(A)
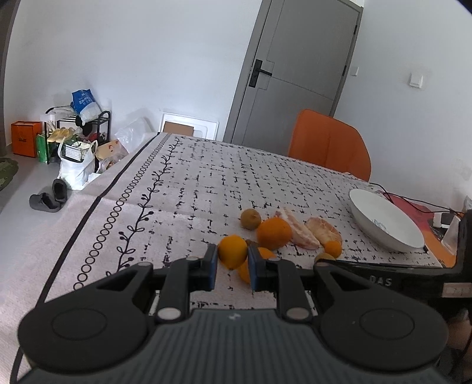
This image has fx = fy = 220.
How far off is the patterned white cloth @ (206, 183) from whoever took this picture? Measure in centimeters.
36.0 centimeters, roughly.
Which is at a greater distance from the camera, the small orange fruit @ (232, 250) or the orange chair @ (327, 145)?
The orange chair, by depth.
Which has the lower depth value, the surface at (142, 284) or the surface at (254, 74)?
Should be the surface at (142, 284).
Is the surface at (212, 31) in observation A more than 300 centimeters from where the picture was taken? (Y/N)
N.
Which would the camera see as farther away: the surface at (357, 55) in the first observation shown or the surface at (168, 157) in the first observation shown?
The surface at (357, 55) in the first observation shown is the farther one.
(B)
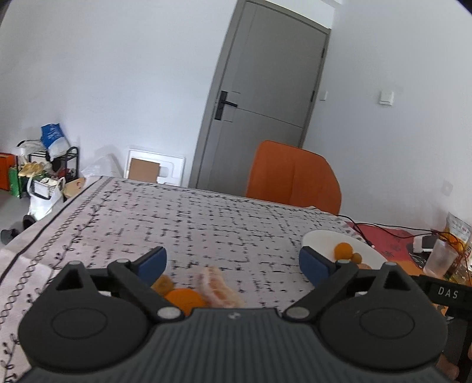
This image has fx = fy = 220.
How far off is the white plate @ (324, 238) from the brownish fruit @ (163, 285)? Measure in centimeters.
The distance is about 32.0 centimeters.
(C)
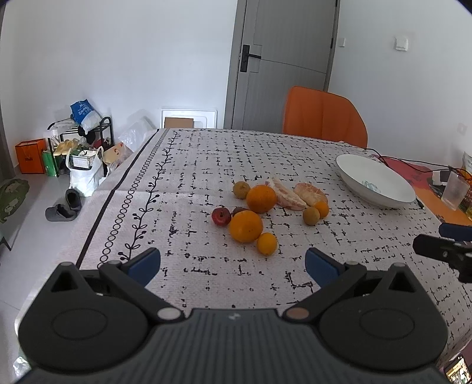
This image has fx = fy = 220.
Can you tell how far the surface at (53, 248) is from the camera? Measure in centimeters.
Its depth is about 101.1 centimeters.
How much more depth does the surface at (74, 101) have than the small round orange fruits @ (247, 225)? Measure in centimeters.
121.8 centimeters, approximately.
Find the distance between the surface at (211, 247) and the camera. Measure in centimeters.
I'd estimate 24.6 centimeters.
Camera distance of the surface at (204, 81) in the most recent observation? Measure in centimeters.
Estimated at 158.3 centimeters.
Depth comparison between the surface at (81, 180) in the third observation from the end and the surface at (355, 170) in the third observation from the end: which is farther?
It's the surface at (81, 180) in the third observation from the end.
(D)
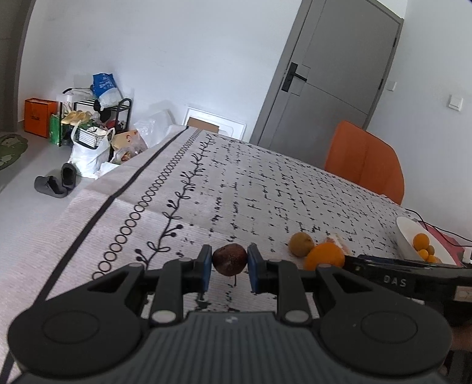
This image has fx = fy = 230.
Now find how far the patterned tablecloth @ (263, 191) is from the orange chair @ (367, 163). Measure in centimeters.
73.1 centimeters or so.
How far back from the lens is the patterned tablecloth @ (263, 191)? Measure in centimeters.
Maybe 33.4 centimeters.
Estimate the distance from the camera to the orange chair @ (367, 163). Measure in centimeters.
It's 83.9 centimeters away.
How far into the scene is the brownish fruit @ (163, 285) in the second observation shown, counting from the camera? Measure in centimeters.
Looks like 21.5 centimeters.
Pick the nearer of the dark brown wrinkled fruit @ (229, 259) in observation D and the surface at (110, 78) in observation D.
The dark brown wrinkled fruit @ (229, 259) in observation D, by the look of it.
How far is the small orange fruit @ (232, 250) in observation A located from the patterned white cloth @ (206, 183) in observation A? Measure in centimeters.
It's about 23.7 centimeters.
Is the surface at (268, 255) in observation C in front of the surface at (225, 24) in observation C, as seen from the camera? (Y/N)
Y.
